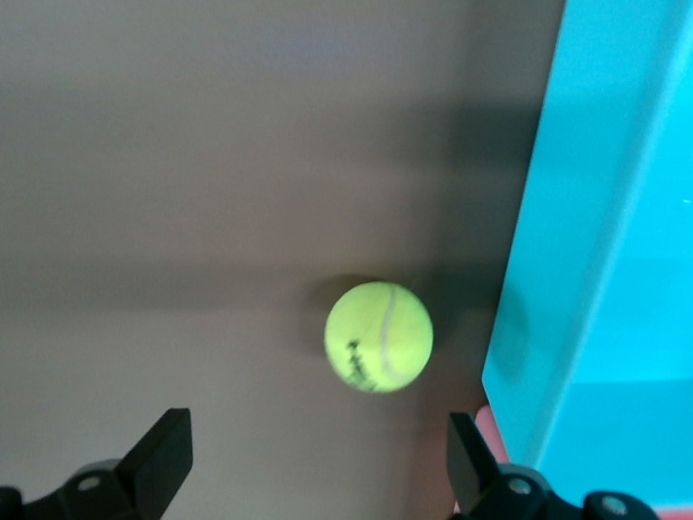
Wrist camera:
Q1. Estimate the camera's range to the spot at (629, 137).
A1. Maybe 16.8 centimeters.

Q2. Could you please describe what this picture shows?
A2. A yellow-green tennis ball rests on a plain greyish surface beside a bright blue object, with two black gripper fingers at the bottom of the view.

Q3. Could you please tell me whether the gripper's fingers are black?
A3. Yes, the gripper's fingers are black.

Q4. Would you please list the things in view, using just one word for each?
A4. Ball, gripper, surface, blue-object, pink-object

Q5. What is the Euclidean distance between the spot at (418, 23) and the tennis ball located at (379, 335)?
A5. I'd say 17.1 centimeters.

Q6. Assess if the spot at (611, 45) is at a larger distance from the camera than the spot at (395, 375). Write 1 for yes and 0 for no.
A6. 0

